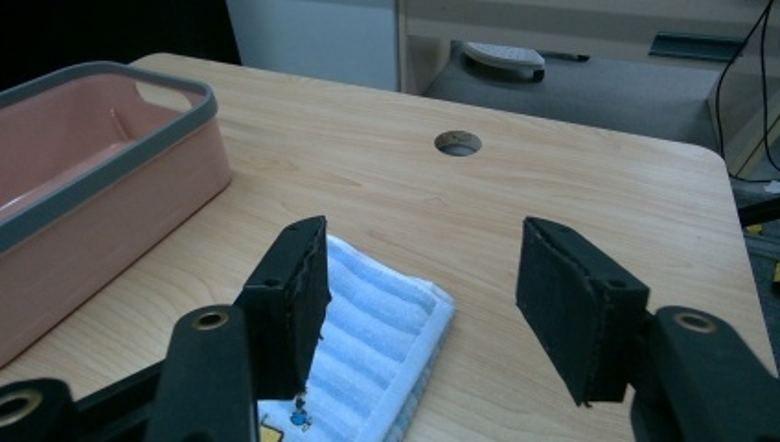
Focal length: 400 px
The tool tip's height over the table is 153mm.
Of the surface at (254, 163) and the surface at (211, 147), the surface at (254, 163) is lower.
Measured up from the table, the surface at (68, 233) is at 60mm.
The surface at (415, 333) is 22mm above the table.
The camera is 235mm above the table.
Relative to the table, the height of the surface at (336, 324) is 17mm.
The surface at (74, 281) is 23mm above the table.
